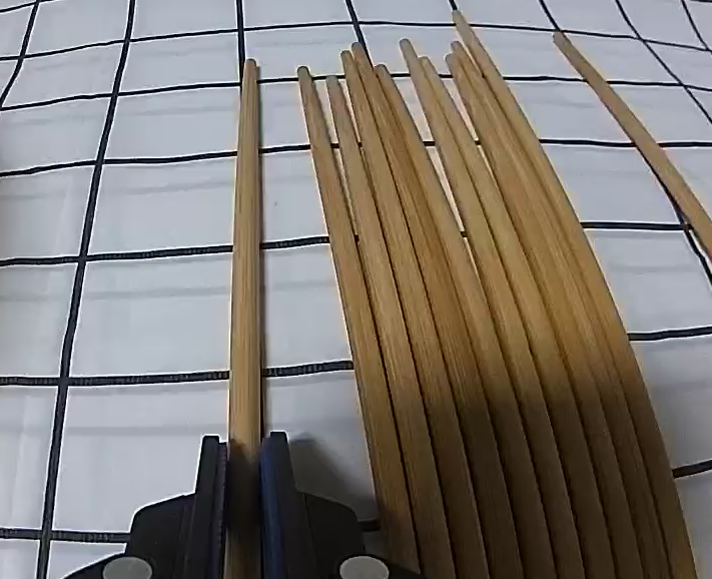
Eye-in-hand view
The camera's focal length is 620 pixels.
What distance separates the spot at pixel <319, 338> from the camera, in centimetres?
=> 14.9 centimetres.
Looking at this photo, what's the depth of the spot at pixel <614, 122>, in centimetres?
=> 21.2 centimetres.
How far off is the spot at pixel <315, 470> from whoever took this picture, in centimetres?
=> 12.9 centimetres.
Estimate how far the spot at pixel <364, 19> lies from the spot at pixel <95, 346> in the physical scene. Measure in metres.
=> 0.174 metres.
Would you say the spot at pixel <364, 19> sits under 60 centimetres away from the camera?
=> Yes.
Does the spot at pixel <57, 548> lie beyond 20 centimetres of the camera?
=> No.
